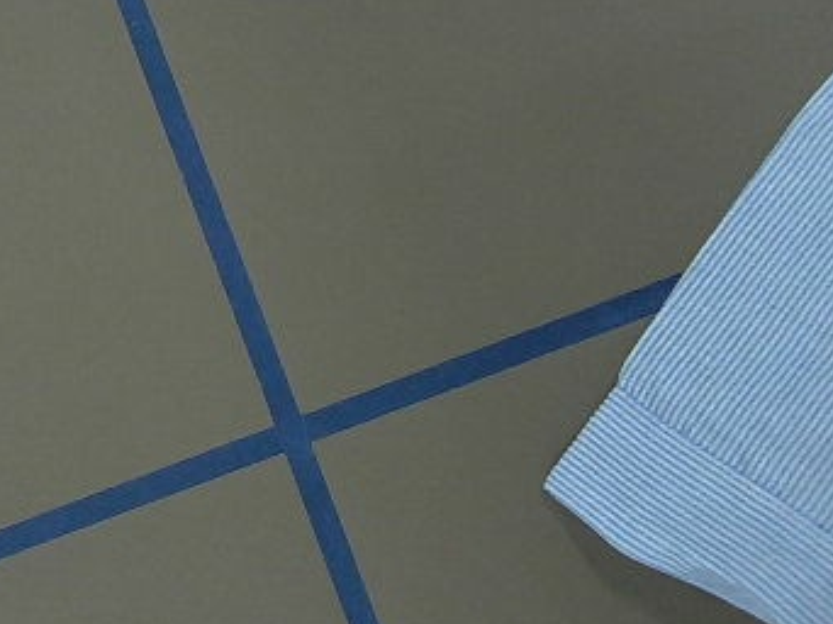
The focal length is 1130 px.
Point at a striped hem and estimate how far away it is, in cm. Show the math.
Location: (683, 513)
Edge pixels: (702, 587), (766, 492)
Span in the image = √((766 − 702)² + (587 − 492)²) = 115 px
Actual span ≈ 3.7 cm
Distance from the camera = focal length × actual span / span in the image = 1130 × 3.7 / 115 = 36.4 cm
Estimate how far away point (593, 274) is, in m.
0.400
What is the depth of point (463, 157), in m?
0.411
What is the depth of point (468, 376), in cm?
40.0
